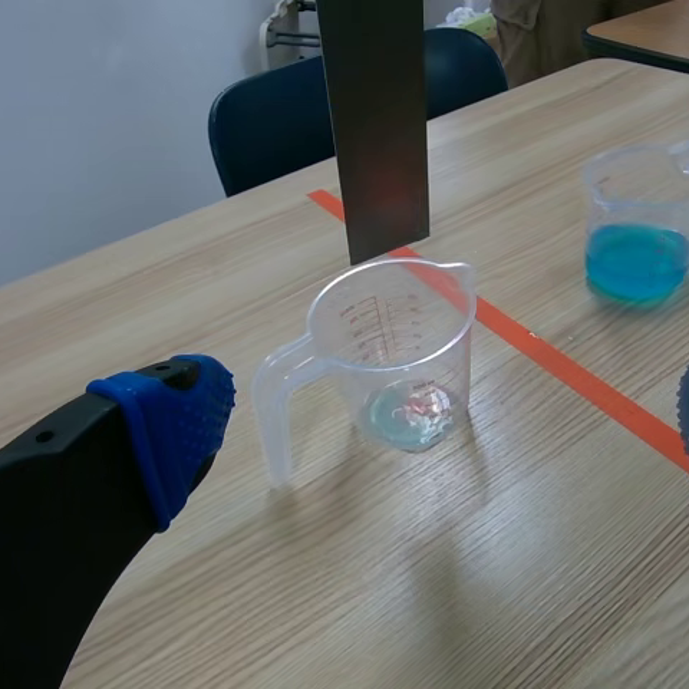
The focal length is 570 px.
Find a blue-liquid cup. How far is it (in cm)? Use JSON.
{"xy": [639, 226], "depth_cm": 38.2}
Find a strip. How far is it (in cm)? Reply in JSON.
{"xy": [613, 402], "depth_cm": 35.6}
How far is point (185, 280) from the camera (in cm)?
51.8
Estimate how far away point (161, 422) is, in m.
0.092
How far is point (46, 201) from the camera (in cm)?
143.4
